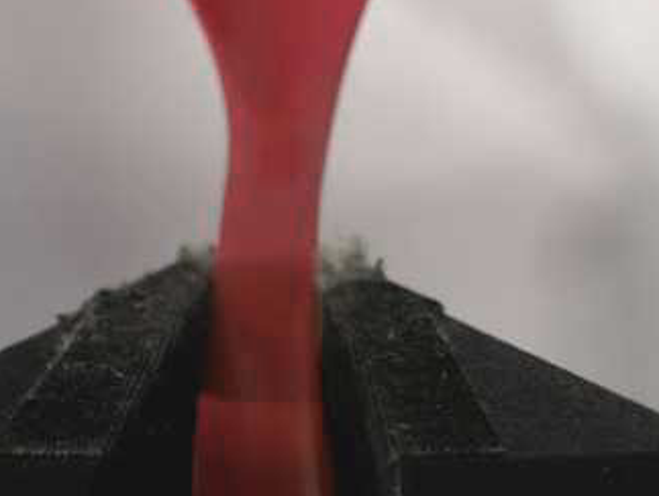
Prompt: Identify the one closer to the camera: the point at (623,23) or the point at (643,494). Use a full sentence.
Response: Between the point at (643,494) and the point at (623,23), the nearer to the camera turns out to be the point at (643,494).

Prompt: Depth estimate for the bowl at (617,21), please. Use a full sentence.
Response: The bowl at (617,21) has a depth from the camera of 226 mm.

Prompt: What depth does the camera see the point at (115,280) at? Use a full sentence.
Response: Along the camera's viewing axis, the point at (115,280) is 225 mm out.

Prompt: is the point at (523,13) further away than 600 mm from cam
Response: no

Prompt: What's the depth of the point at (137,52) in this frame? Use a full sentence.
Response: From the lens, the point at (137,52) is about 239 mm away.

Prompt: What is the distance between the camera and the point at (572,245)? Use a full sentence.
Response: The range from the camera to the point at (572,245) is 222 mm.

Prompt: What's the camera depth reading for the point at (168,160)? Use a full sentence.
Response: From where the picture was taken, the point at (168,160) is about 239 mm away.

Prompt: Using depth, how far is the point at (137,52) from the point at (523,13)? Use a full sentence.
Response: The distance separating the point at (137,52) and the point at (523,13) is roughly 69 mm.

